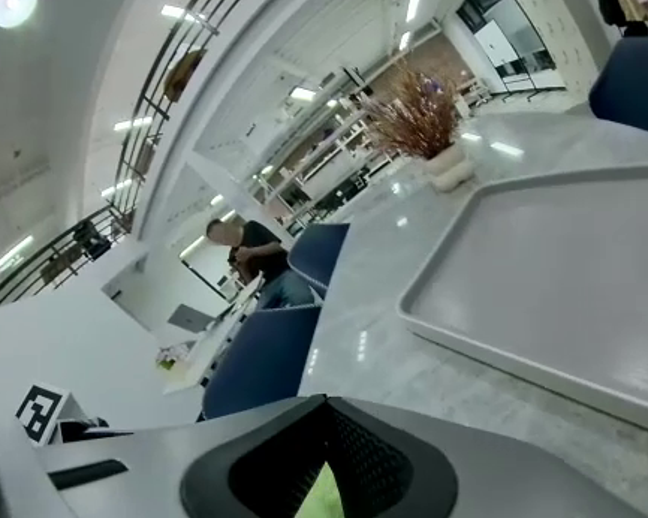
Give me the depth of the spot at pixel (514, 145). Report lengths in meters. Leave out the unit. 0.40
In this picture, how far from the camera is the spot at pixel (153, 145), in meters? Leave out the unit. 3.03
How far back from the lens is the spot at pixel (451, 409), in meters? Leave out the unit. 0.15
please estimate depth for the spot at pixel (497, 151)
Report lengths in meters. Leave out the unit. 0.43
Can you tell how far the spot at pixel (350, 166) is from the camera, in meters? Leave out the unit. 2.52
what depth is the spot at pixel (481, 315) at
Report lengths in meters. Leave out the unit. 0.19
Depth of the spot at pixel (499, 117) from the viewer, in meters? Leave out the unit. 0.58
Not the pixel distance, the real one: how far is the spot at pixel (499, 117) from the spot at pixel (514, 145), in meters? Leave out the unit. 0.32
